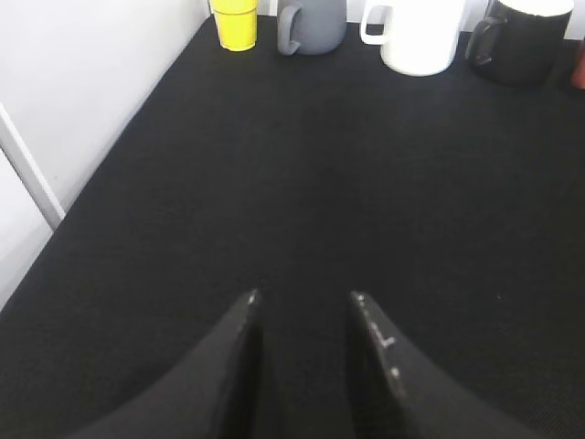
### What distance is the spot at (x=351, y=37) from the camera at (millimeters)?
It's 591mm away.

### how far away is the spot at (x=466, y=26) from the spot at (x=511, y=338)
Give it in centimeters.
That's roughly 44.4cm.

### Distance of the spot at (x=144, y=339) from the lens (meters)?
About 0.302m.

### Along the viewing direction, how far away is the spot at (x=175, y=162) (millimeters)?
The spot at (x=175, y=162) sits about 429mm away.

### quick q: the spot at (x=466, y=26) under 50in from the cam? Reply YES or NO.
YES

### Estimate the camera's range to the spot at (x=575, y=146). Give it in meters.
Depth: 0.422m.

